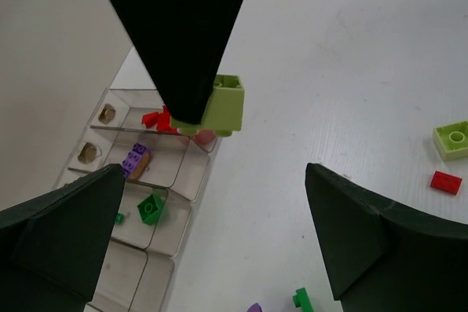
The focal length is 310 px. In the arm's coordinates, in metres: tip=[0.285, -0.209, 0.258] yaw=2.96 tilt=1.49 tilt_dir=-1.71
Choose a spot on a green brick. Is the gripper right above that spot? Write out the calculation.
Green brick: at (452, 138)
Where the gripper would land: (318, 263)
Gap right in the picture ≈ 0.163 m
Gap up in the picture ≈ 0.106 m
Picture right, in the arm's axes = (cos(yaw), sin(yaw)) = (cos(2.96), sin(2.96)) = (-0.984, 0.181)
Picture up, in the arm's axes = (-sin(yaw), cos(yaw)) = (-0.181, -0.984)
Move = gap right * picture right + gap up * picture up = 0.163 * (-0.984, 0.181) + 0.106 * (-0.181, -0.984) = (-0.180, -0.075) m
Goal = tip + move = (0.285, -0.209) + (-0.180, -0.075) = (0.105, -0.284) m
Length of the move = sqrt((-0.180)^2 + (-0.075)^2) = 0.195 m
Lined up (within 0.02 m)? 0.195 >= 0.02, so no
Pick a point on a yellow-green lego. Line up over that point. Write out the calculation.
Yellow-green lego: at (222, 117)
Where the gripper would land: (318, 263)
Gap right in the picture ≈ 0.017 m (measured parallel to the ground, though from here the point appears left of the landing spot)
Gap up in the picture ≈ 0.012 m
Picture right, in the arm's axes = (cos(yaw), sin(yaw)) = (cos(2.96), sin(2.96)) = (-0.984, 0.181)
Picture up, in the arm's axes = (-sin(yaw), cos(yaw)) = (-0.181, -0.984)
Move = gap right * picture right + gap up * picture up = 0.017 * (-0.984, 0.181) + 0.012 * (-0.181, -0.984) = (-0.019, -0.009) m
Goal = tip + move = (0.285, -0.209) + (-0.019, -0.009) = (0.266, -0.218) m
Length of the move = sqrt((-0.019)^2 + (-0.009)^2) = 0.021 m
Already lined up (within 0.02 m)? 0.021 >= 0.02, so no
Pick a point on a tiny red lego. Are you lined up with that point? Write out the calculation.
Tiny red lego: at (444, 181)
Where the gripper would land: (318, 263)
Gap right in the picture ≈ 0.141 m
Gap up in the picture ≈ 0.064 m
Picture right, in the arm's axes = (cos(yaw), sin(yaw)) = (cos(2.96), sin(2.96)) = (-0.984, 0.181)
Picture up, in the arm's axes = (-sin(yaw), cos(yaw)) = (-0.181, -0.984)
Move = gap right * picture right + gap up * picture up = 0.141 * (-0.984, 0.181) + 0.064 * (-0.181, -0.984) = (-0.150, -0.037) m
Goal = tip + move = (0.285, -0.209) + (-0.150, -0.037) = (0.135, -0.246) m
Length of the move = sqrt((-0.150)^2 + (-0.037)^2) = 0.154 m
Lined up (within 0.02 m)? 0.154 >= 0.02, so no
